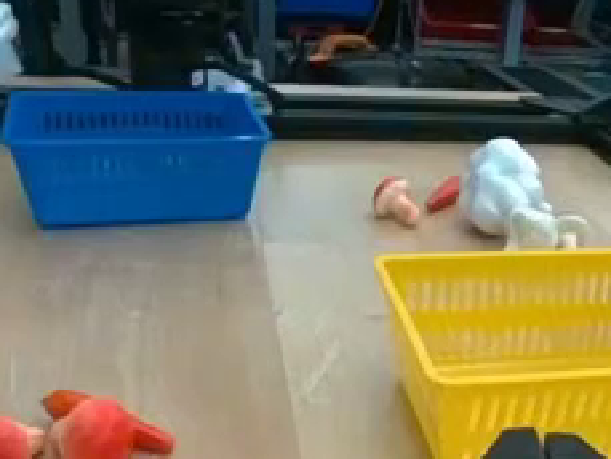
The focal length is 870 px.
- farther from camera (the surface at (x=9, y=46) vs the surface at (x=92, y=433)): the surface at (x=9, y=46)
- depth at the surface at (x=542, y=260): 15.6 inches
- less depth (the surface at (x=505, y=318) vs the surface at (x=158, y=278)): the surface at (x=505, y=318)
